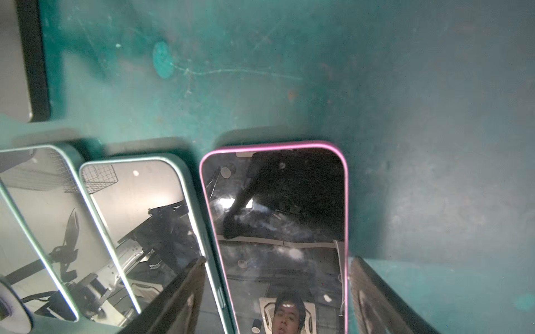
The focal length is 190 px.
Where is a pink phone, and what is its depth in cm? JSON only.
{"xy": [275, 189], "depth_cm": 9.4}
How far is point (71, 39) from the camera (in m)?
0.099
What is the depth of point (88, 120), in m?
0.111
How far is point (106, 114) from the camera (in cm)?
10.8
